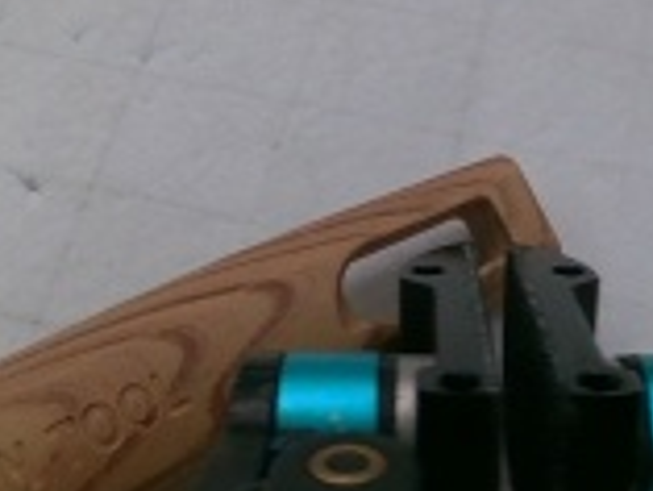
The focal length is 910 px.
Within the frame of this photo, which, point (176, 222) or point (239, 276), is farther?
point (176, 222)

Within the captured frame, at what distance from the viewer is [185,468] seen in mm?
97

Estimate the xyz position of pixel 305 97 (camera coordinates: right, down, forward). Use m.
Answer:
(-0.003, -0.021, 0.132)

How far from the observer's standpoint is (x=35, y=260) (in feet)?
0.41

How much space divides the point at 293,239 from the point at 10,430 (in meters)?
0.04

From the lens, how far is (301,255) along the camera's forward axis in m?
0.10

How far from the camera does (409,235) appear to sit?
0.09m

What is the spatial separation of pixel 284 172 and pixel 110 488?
1.99 inches

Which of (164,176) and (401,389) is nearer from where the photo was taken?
(401,389)

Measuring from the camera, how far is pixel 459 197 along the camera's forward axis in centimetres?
9.4

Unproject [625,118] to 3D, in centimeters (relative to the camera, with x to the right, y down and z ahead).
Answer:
(4.3, -1.8, 12.7)

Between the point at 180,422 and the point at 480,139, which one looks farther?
the point at 480,139

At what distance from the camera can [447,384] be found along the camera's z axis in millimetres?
73

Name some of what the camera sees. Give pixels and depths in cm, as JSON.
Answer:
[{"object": "whisk", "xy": [39, 476], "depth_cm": 9.3}]

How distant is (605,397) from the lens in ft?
0.23

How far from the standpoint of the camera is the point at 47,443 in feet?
0.31

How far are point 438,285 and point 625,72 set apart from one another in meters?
0.06

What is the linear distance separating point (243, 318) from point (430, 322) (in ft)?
0.08
